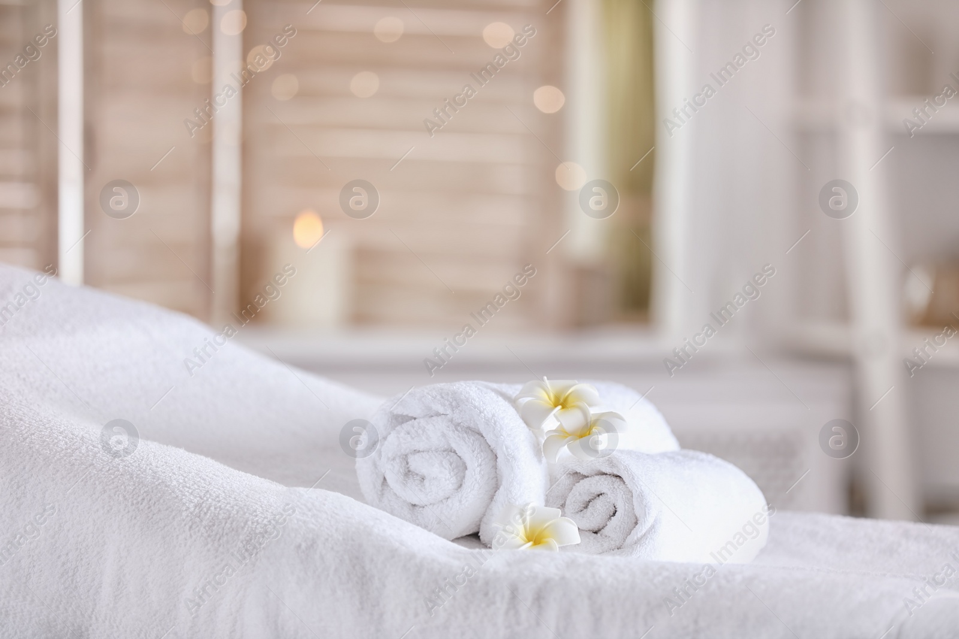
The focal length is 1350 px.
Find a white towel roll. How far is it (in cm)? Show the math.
Location: (475, 453)
Opposite edges: (357, 474), (662, 418)
Size in pixels = √((662 − 357)² + (474 − 418)²) = 310 px
Real size ≈ 22.0 cm
Distance = focal length × real size / size in pixels = 1350 × 22.0 / 310 = 95.8 cm
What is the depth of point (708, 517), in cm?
97.3
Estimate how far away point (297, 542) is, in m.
0.84
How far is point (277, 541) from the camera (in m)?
0.84
